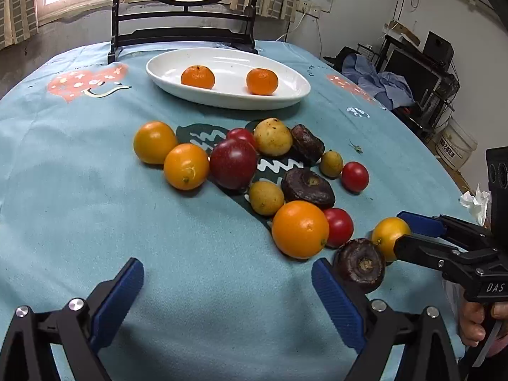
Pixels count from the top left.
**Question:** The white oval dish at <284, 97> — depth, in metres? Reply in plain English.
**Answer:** Measured from the camera, the white oval dish at <284, 97> is 0.230 m away.

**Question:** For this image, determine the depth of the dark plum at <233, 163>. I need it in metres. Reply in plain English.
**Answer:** From where the picture was taken, the dark plum at <233, 163> is about 0.159 m away.

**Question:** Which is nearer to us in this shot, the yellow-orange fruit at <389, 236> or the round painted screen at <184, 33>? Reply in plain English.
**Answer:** Comparing the yellow-orange fruit at <389, 236> and the round painted screen at <184, 33>, the smaller distance from the camera belongs to the yellow-orange fruit.

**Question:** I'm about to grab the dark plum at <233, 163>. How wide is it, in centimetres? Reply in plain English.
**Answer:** The real width of the dark plum at <233, 163> is roughly 3.7 cm.

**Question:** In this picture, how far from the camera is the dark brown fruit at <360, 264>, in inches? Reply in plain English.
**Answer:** The distance from the camera to the dark brown fruit at <360, 264> is 5.0 in.

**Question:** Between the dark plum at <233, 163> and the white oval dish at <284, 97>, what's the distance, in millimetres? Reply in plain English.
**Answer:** The distance separating the dark plum at <233, 163> and the white oval dish at <284, 97> is roughly 132 mm.

